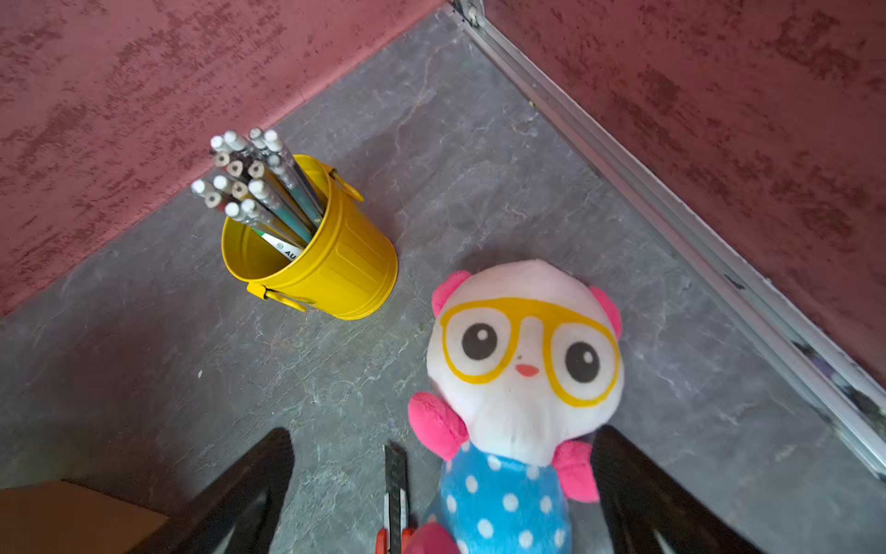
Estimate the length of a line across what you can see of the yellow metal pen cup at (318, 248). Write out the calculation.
True size: about 8.9 cm
Edges: (265, 298), (359, 211)
Size in pixels = sqrt((359 - 265)^2 + (298 - 211)^2) = 128 px
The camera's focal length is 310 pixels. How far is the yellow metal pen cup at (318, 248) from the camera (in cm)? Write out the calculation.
Depth = focal length * true size / size in pixels = 310 * 8.9 / 128 = 21.6 cm
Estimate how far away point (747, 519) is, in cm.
18.3
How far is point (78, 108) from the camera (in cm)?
37.0
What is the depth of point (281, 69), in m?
0.435
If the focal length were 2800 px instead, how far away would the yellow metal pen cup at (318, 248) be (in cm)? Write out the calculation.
Depth = focal length * true size / size in pixels = 2800 * 8.9 / 128 = 194.7 cm
